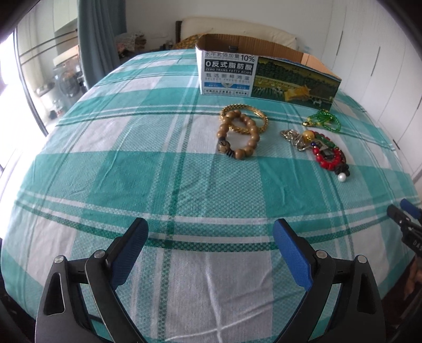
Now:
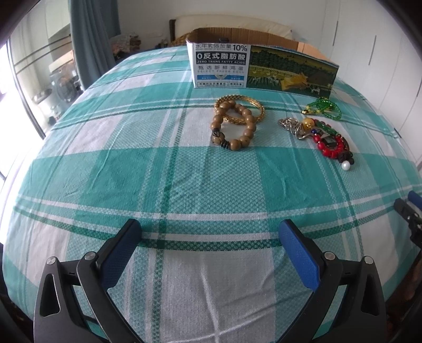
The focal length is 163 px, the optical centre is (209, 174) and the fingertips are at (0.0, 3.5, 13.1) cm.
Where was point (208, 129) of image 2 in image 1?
[214, 137]
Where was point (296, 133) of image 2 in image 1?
[297, 145]
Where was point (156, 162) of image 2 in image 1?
[164, 167]
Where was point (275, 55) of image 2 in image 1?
[281, 67]
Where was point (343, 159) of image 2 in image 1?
[339, 171]
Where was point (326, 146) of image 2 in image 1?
[324, 158]
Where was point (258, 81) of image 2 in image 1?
[263, 91]
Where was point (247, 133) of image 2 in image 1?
[251, 143]
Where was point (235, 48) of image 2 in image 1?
[243, 58]
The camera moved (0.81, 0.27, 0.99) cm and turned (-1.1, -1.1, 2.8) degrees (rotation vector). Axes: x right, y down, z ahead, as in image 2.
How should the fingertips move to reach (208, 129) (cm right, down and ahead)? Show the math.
In image 1: (214, 137)
Lens distortion: small
Corrected for the turn = (214, 137) rotated by (1.1, 1.1, -2.8) degrees = (215, 133)
Disparity in x = 215 - 208 = 7 px, too small to triangulate
Estimated depth ≈ 17.5 cm
Right of the camera ≈ -0.1 cm
Down from the camera ≈ -5.0 cm
Offset = (right, down, depth) - fingertips = (-0.1, -5.0, 17.5) - (0.0, 3.5, 13.1) = (-0.1, -8.5, 4.4) cm
Is that point where the fingertips would close? no
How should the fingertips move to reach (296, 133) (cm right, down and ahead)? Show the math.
In image 1: (297, 145)
Lens distortion: too large to triangulate
Estimated depth ≈ 16.5 cm
Right of the camera ≈ 10.1 cm
Down from the camera ≈ -4.7 cm
Offset = (right, down, depth) - fingertips = (10.1, -4.7, 16.5) - (0.0, 3.5, 13.1) = (10.1, -8.2, 3.4) cm
Is that point where the fingertips would close? no
